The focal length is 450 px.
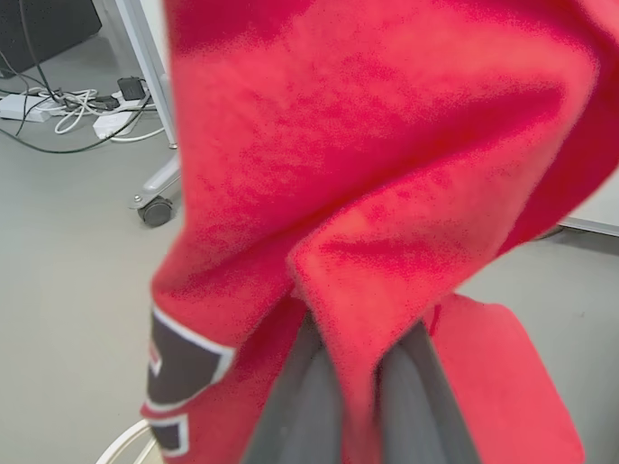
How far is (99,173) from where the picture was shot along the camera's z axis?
1115mm

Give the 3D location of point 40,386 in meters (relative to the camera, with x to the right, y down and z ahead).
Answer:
(-0.393, 0.228, 0.692)

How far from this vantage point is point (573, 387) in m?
0.55

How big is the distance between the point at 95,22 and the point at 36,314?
1.70 m

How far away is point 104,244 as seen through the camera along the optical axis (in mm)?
915

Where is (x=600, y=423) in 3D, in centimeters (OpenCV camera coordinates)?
(36.4, 24.3, 50.8)

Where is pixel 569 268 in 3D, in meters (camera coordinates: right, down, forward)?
(0.436, 0.063, 0.693)

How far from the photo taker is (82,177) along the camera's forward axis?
1.11m

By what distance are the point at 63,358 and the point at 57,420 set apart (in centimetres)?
10.6

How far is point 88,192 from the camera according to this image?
106.0 cm

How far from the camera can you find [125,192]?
41.02 inches

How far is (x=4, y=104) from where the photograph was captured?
4.726 ft

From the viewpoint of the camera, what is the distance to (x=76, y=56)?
1.84 meters

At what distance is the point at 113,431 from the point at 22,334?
0.27m

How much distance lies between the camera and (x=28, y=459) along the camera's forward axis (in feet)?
2.00

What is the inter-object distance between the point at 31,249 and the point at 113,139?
408mm

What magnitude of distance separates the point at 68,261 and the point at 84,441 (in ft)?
1.26

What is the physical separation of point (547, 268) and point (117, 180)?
94.0 cm
